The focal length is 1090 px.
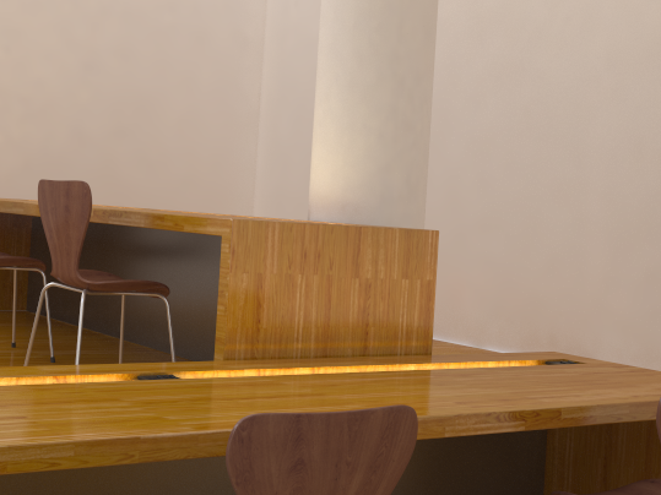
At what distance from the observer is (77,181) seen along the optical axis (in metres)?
3.18

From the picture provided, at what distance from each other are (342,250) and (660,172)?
2237 millimetres

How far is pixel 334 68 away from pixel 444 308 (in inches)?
91.4

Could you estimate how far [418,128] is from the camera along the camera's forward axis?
12.7ft

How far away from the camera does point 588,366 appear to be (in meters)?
3.36

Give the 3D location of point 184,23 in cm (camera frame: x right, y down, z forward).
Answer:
(-94, -145, 693)

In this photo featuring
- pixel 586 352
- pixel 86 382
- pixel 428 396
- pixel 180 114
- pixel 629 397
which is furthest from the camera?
pixel 180 114

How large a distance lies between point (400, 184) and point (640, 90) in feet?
5.45

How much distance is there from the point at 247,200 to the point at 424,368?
429 centimetres

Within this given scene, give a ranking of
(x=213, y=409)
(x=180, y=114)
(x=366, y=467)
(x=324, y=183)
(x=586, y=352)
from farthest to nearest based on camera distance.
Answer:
(x=180, y=114)
(x=586, y=352)
(x=324, y=183)
(x=213, y=409)
(x=366, y=467)

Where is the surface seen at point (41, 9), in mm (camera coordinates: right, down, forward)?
(-1725, -1423, 6315)

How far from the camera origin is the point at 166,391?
237 cm

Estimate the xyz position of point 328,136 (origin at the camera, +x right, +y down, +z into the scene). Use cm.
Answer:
(-1, -40, 388)

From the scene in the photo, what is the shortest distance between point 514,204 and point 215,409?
3.56 metres

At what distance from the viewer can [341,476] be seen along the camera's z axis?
71.5 inches

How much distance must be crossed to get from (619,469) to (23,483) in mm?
1834

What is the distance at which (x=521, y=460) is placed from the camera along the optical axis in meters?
3.59

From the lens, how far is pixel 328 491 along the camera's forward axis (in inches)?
71.1

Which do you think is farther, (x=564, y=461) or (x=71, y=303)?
(x=71, y=303)

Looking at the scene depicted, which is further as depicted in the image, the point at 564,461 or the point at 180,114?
the point at 180,114

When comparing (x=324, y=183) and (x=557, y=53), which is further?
(x=557, y=53)

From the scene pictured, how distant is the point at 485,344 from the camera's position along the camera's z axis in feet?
18.6

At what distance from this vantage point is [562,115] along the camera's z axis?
5303 millimetres
